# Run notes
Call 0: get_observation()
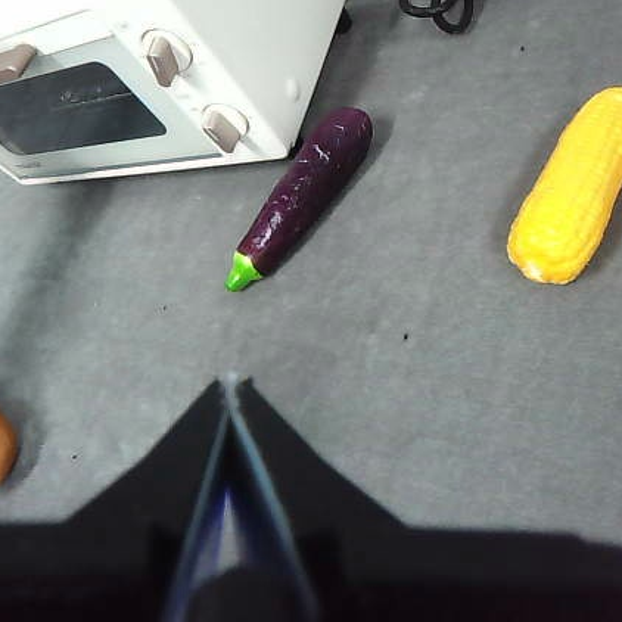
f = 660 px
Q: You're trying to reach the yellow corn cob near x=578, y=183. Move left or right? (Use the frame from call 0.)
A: right
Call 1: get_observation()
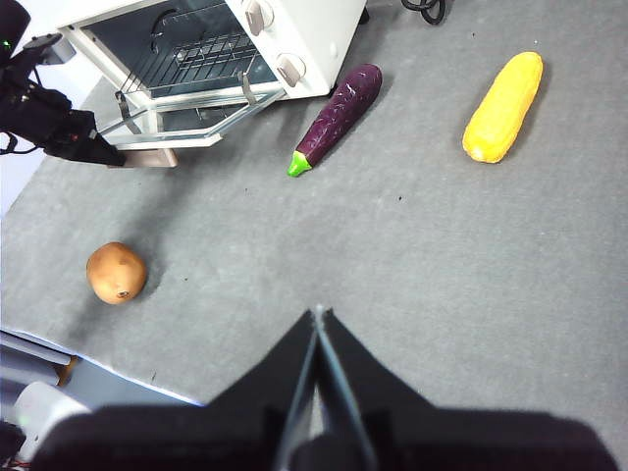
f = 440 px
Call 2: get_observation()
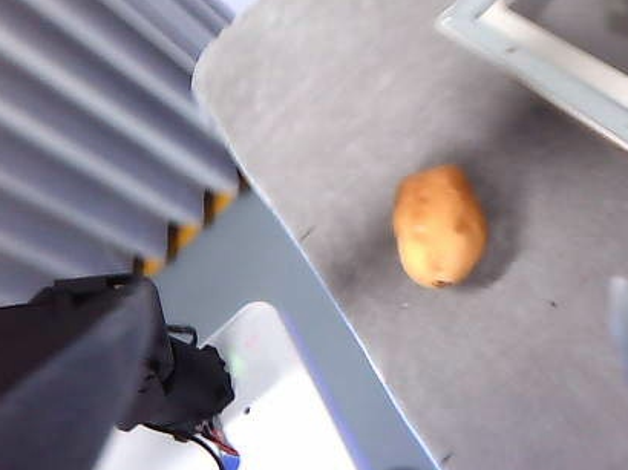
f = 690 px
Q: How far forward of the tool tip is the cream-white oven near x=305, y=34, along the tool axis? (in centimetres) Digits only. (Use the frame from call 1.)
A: 42.8
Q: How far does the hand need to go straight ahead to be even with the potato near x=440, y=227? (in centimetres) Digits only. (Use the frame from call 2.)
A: 29.4
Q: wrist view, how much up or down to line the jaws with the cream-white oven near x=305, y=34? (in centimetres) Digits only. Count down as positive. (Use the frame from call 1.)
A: -10.2
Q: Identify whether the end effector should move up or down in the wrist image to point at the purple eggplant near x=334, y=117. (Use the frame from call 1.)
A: up
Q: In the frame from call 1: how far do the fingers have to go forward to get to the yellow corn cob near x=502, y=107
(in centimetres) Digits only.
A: 31.4
